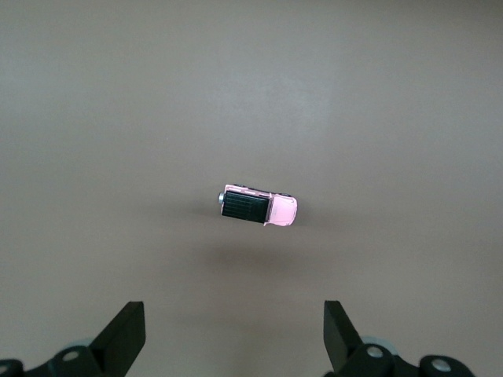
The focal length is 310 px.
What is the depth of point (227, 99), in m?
0.506
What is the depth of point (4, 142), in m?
0.531
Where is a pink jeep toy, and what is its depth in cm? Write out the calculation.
Location: (245, 203)
Endpoints: (219, 198), (295, 213)
Span in the image = sqrt((295 - 219)**2 + (213 - 198)**2) = 77 px
Real span ~ 12.4 cm
Depth = focal length * real span / span in the image = 310 * 12.4 / 77 = 49.9 cm
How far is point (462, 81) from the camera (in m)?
0.489
